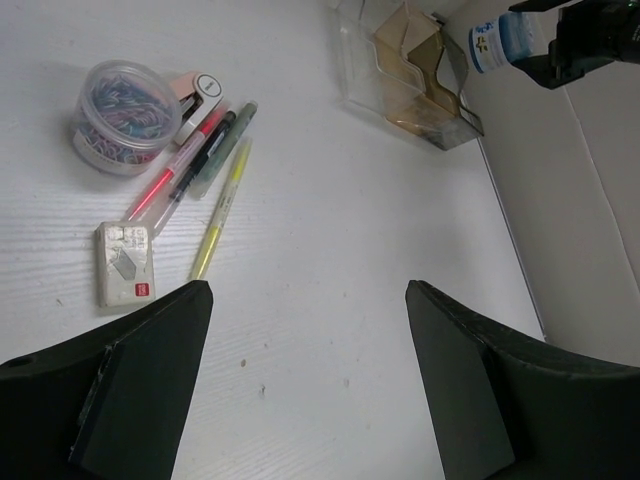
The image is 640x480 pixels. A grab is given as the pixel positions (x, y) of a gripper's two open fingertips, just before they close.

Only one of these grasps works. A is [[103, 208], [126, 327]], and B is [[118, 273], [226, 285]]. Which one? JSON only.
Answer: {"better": "A", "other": "finger_hits_object"}

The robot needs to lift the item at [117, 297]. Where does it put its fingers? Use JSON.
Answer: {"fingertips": [[77, 266], [164, 264]]}

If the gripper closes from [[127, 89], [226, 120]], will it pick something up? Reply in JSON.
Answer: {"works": false, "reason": "finger_hits_object"}

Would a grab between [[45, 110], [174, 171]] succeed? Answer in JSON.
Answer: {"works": true}

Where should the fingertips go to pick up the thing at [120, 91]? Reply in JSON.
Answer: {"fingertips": [[60, 90], [178, 156]]}

